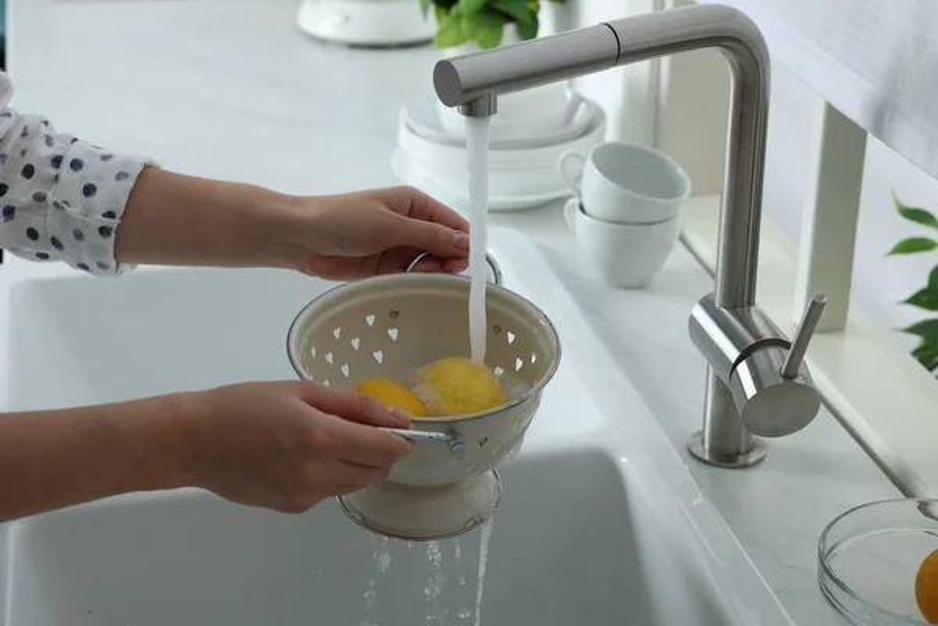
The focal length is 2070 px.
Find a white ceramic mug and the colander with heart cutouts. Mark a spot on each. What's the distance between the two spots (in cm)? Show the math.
White ceramic mug: at (626, 182), depth ≈ 191.6 cm
Colander with heart cutouts: at (407, 346), depth ≈ 152.4 cm
Gap across the image ≈ 24.0 cm
Depth gap = 191.6 - 152.4 = 39.2 cm
Distance = sqrt(gap across the image^2 + depth gap^2) = sqrt(24.0^2 + 39.2^2) = 46.0 cm
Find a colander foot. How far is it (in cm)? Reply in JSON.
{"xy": [424, 507], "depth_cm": 142.7}
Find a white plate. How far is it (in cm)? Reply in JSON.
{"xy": [499, 140], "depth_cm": 203.3}
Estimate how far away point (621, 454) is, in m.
1.635
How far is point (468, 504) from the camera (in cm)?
144.7
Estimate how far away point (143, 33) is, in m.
2.577
